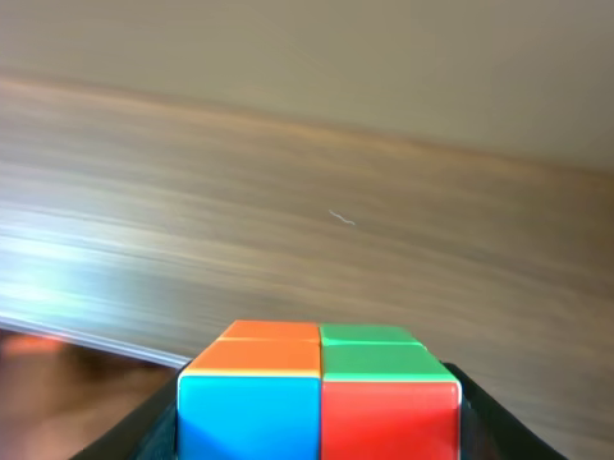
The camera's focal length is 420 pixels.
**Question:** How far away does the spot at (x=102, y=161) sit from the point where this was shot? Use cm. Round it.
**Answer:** Looks like 40 cm.

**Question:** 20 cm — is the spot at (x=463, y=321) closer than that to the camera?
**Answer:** no

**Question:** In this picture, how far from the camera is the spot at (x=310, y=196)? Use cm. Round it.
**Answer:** Maybe 39 cm.

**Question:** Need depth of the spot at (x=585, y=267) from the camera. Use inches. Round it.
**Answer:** I'd say 14 in.

